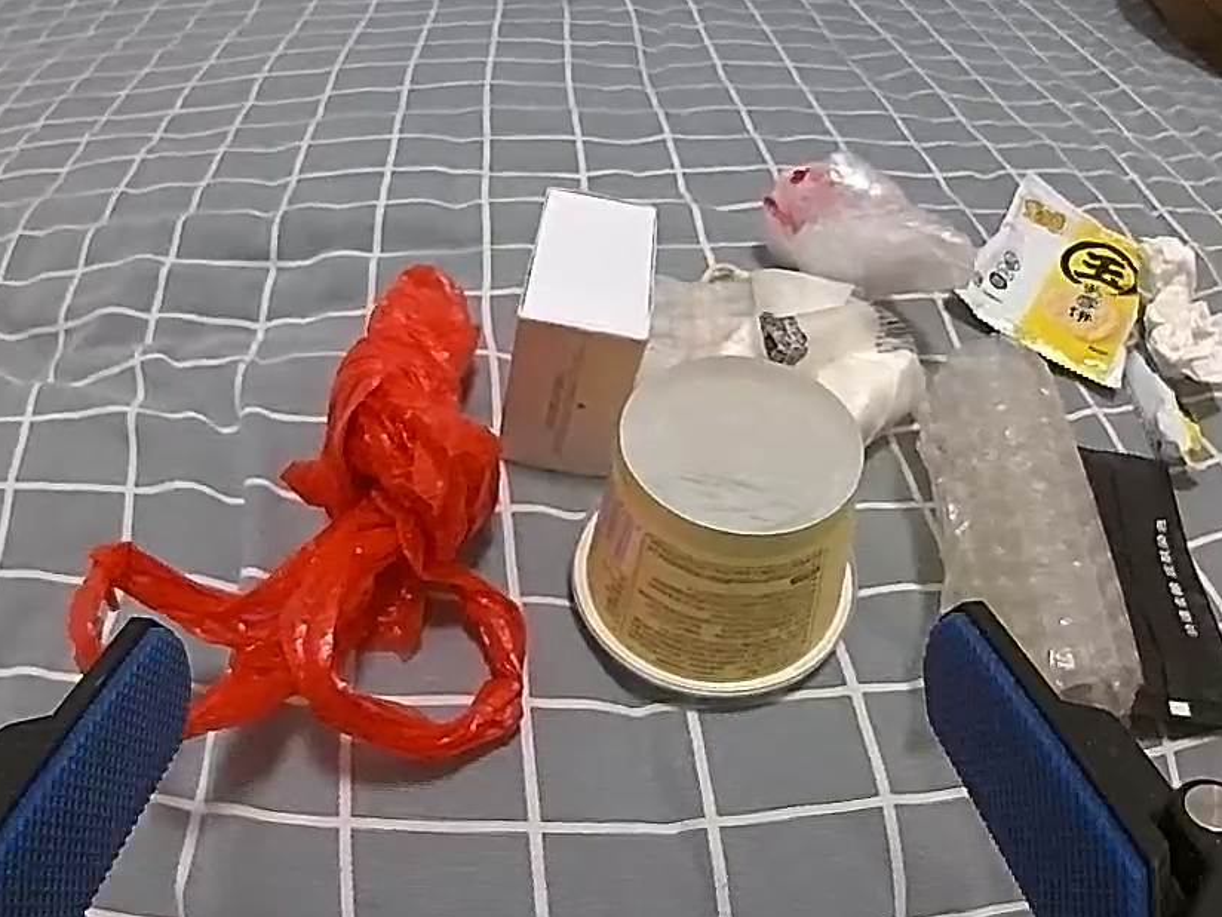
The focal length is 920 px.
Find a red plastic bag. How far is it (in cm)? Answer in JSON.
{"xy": [401, 533], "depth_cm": 24.7}
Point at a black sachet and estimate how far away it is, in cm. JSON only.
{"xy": [1164, 592], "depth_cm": 25.5}
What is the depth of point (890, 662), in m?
0.26
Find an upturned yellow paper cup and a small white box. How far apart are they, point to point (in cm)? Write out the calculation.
Upturned yellow paper cup: pixel (730, 540), depth ~ 21.3 cm
Small white box: pixel (586, 333), depth ~ 27.2 cm
Offset in the image plane ~ 6.2 cm
Depth offset = 27.2 - 21.3 = 5.9 cm
Straight-line distance = sqrt(offset in the image plane**2 + depth offset**2) = sqrt(6.2**2 + 5.9**2) = 8.6 cm
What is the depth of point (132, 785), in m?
0.09
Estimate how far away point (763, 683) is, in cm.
24.2
